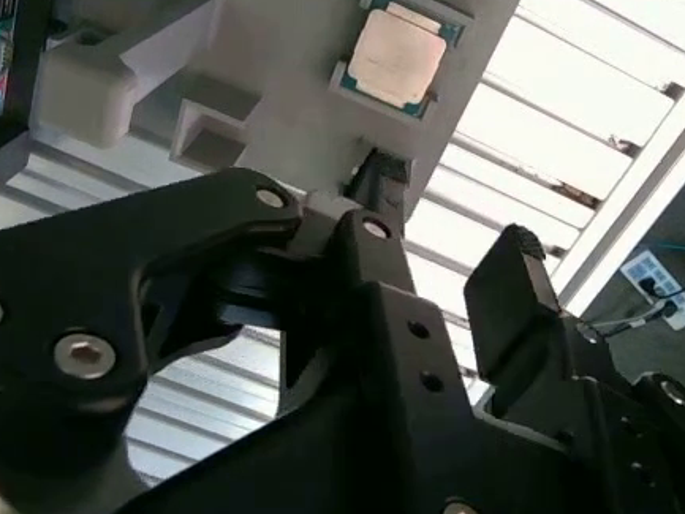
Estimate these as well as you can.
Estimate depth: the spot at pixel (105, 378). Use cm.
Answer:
6.9 cm
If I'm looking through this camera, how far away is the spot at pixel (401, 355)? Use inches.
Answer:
3.3 in
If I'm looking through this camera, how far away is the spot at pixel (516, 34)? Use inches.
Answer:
12.8 in
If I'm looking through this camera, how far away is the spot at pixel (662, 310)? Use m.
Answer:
1.321 m
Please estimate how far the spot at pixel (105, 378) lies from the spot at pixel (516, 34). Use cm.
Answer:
31.1 cm
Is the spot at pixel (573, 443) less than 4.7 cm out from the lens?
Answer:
no
